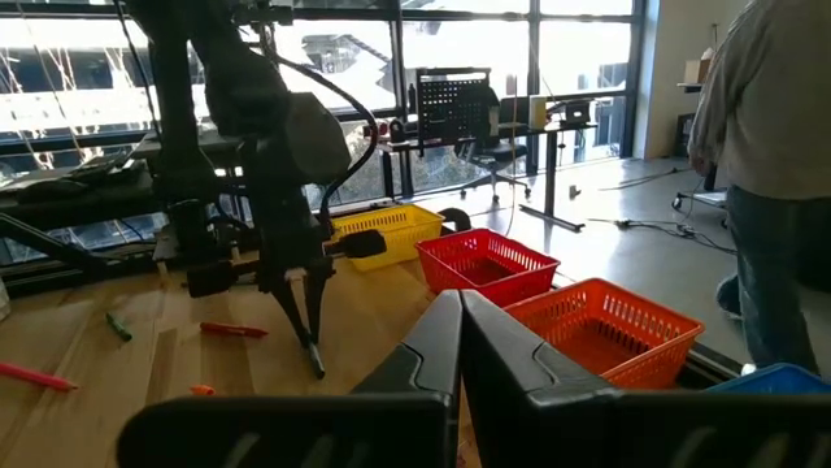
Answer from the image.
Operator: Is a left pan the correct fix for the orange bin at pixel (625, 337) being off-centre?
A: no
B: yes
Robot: A
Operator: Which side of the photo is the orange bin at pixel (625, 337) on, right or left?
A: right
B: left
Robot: A
